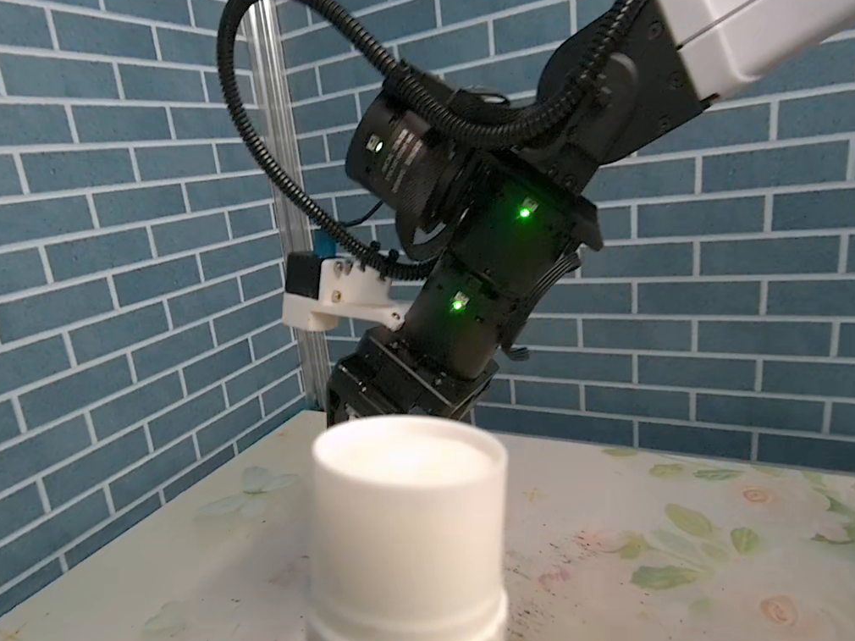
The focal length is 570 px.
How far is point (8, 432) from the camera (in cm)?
53.6
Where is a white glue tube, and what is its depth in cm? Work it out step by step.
Location: (407, 591)
Endpoints: (307, 608), (507, 608)
Apparent size = 507 - 307 = 200 px
Real size ≈ 2.3 cm
Distance from the camera = focal length · real size / apparent size = 570 · 2.3 / 200 = 6.6 cm
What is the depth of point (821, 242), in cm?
55.6
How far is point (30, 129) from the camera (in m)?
0.540
